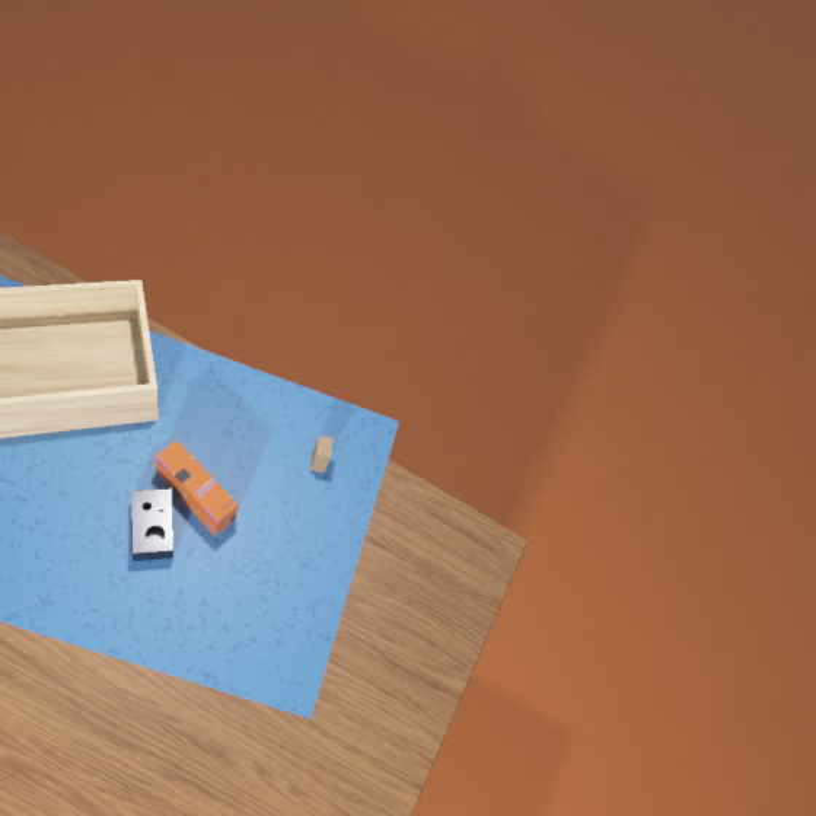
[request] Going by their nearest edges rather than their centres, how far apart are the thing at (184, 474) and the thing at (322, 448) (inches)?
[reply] Approximately 5 in
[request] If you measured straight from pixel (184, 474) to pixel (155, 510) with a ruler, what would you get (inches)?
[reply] Approximately 2 in
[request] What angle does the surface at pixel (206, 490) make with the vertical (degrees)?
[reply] Approximately 90°
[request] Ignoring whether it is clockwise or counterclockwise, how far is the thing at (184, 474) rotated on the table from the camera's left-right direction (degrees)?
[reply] Approximately 43°
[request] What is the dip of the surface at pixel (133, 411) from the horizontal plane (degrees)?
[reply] Approximately 90°
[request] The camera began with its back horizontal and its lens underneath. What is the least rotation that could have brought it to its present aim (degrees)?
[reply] Approximately 31°
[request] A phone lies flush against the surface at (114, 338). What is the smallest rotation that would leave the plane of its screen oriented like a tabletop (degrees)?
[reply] Approximately 0°
